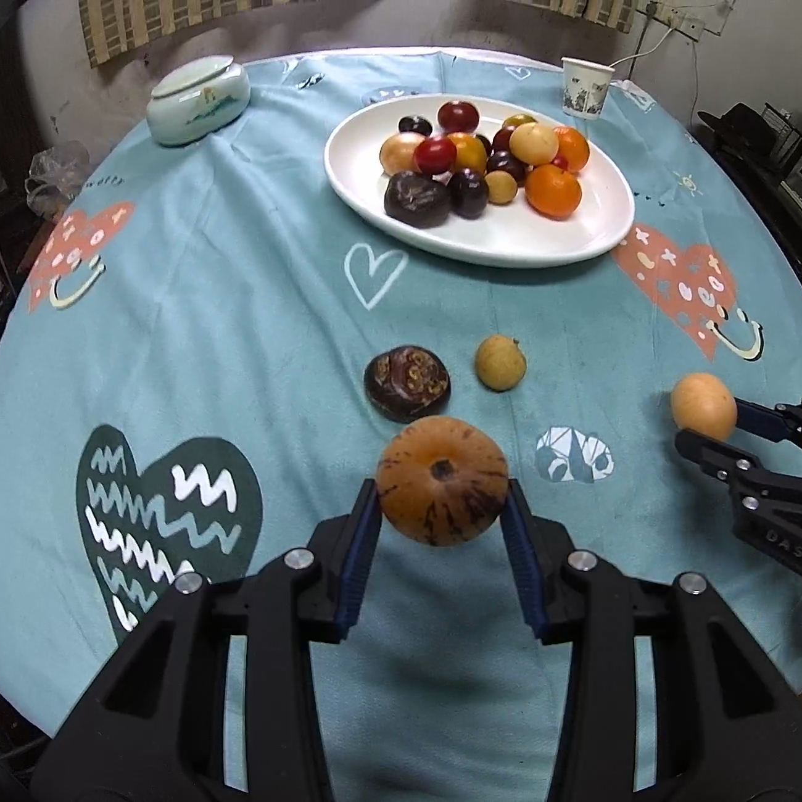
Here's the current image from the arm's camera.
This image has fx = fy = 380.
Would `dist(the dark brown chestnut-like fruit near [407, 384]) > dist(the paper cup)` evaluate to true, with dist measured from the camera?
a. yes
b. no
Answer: b.
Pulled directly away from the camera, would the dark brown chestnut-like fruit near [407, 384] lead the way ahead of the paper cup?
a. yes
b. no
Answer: b.
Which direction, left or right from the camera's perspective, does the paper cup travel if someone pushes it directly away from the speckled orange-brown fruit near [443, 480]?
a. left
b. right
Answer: b.
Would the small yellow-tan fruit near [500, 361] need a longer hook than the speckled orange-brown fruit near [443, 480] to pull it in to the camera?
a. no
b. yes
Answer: b.
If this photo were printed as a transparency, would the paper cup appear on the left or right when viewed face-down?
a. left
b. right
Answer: a.
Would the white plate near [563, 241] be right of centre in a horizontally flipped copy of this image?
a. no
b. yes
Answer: a.
